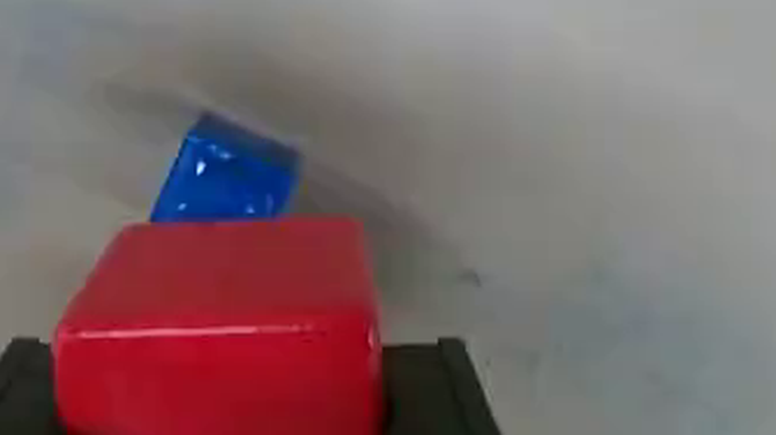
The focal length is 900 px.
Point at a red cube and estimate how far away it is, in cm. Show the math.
Pixel: (214, 348)
Opposite edges: (66, 420), (381, 406)
Size in pixels = √((381 - 66)² + (420 - 406)²) = 315 px
Real size ≈ 4.2 cm
Depth = focal length · real size / size in pixels = 900 · 4.2 / 315 = 12.0 cm
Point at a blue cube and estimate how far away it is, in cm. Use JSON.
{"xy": [230, 174], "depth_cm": 23.1}
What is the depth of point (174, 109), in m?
0.267
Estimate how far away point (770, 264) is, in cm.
27.1
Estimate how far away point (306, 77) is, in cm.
26.5
